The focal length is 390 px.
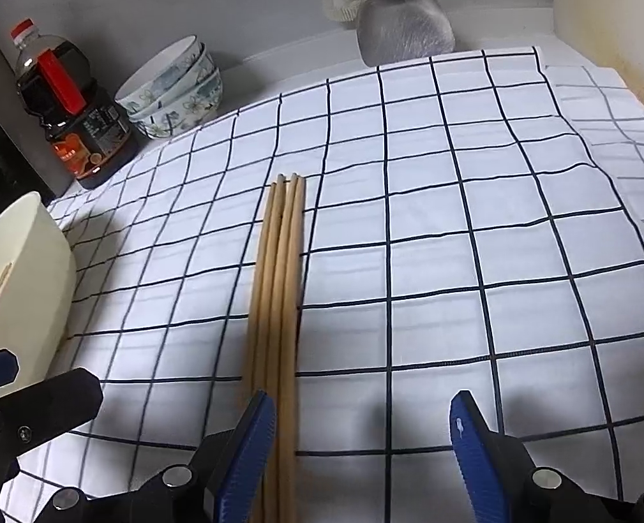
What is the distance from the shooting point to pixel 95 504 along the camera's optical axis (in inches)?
2.58

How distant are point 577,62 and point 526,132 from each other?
7.15 inches

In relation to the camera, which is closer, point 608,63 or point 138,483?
point 138,483

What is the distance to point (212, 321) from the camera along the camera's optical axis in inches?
8.82

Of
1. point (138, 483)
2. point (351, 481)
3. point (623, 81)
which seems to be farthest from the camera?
point (623, 81)

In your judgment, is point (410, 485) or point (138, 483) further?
point (138, 483)

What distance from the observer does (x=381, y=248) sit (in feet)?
0.71

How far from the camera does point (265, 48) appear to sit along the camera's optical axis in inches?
17.16

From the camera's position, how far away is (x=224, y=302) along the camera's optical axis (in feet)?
0.76

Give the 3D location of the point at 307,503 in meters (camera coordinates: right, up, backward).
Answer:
(-0.008, -0.099, -0.139)

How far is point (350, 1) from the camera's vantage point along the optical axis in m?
0.37

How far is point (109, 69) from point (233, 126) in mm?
269

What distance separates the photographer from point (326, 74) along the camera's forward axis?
0.43 metres

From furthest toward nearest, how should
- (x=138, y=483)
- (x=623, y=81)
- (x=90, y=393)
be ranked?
(x=623, y=81) → (x=138, y=483) → (x=90, y=393)

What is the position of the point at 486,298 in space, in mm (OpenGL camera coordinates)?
(78, -16, -175)

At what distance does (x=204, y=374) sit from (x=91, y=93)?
16.08 inches

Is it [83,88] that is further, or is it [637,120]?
[83,88]

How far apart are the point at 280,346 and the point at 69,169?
0.43m

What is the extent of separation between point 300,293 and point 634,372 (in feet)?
0.57

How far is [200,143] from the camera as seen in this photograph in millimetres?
366

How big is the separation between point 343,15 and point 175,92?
20.1 cm

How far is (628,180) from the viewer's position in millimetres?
189

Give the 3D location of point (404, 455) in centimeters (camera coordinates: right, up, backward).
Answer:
(3.2, -7.7, -14.1)
